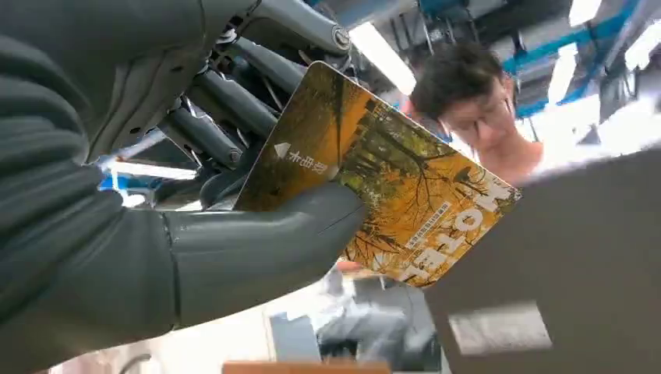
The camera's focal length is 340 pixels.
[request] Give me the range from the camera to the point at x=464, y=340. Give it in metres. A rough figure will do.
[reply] Somewhere near 0.26 m.
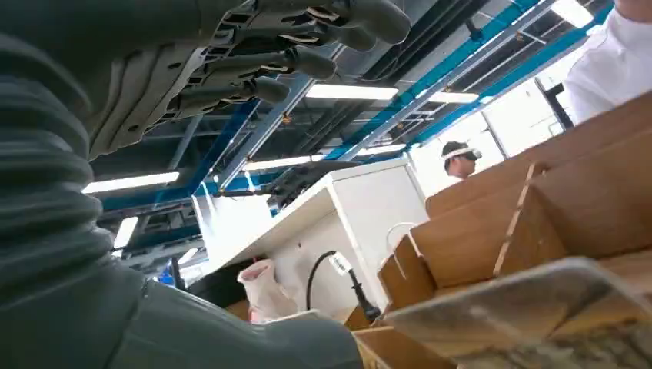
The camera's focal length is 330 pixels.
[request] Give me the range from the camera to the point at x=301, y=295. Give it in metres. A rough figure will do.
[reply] Somewhere near 0.94 m.
